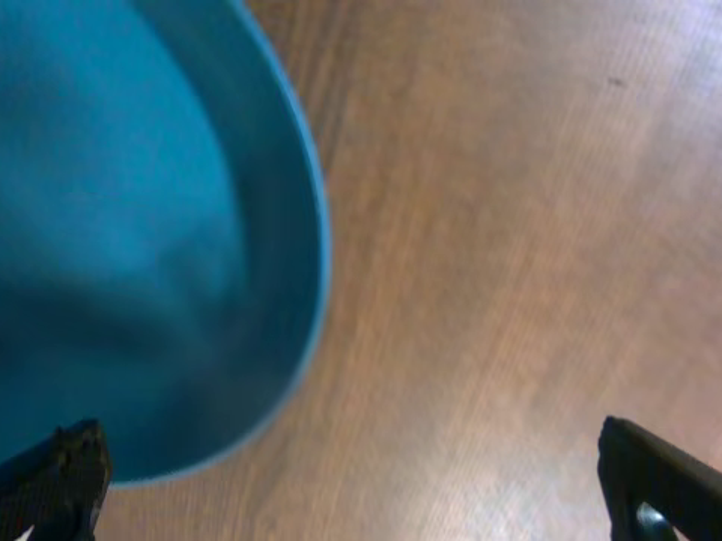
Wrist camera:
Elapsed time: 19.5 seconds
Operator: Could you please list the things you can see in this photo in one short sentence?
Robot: A blue bowl or dish and two dark gripper fingers are visible over a brown wooden surface.
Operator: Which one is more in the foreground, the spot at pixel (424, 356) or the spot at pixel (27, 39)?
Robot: the spot at pixel (27, 39)
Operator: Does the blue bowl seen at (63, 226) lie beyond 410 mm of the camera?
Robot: no
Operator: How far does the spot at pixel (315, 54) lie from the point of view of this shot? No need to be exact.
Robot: approximately 158 mm
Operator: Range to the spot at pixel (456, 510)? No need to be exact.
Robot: approximately 242 mm
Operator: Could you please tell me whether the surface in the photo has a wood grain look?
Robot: Yes, it does.
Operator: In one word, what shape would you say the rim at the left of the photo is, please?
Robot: Round
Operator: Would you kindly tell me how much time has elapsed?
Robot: The elapsed time is 19.5 seconds.
